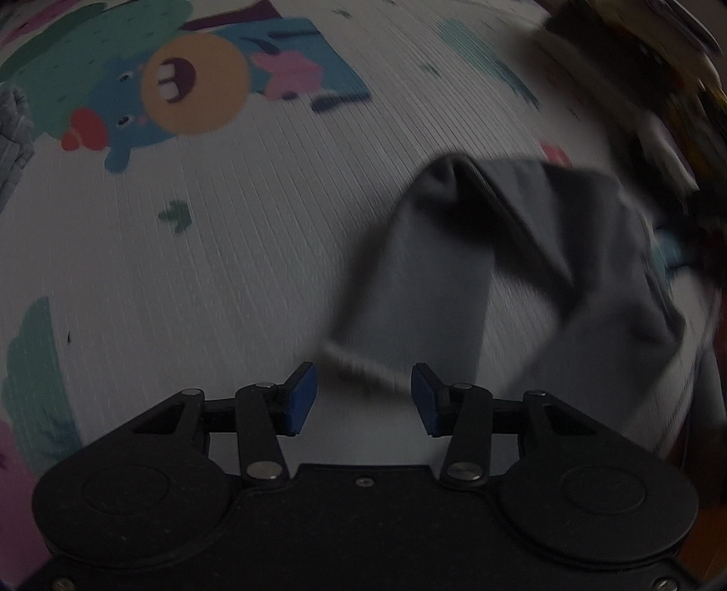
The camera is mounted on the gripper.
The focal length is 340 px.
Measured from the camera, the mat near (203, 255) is 18.6 cm away.
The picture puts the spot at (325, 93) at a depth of 25.3 cm.
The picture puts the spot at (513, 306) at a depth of 23.4 cm.
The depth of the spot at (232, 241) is 19.3 cm.
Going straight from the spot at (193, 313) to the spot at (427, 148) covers 21.8 cm.
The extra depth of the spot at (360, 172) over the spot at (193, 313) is 6.1 cm.
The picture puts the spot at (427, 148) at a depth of 26.2 cm.
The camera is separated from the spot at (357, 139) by 24.4 cm.
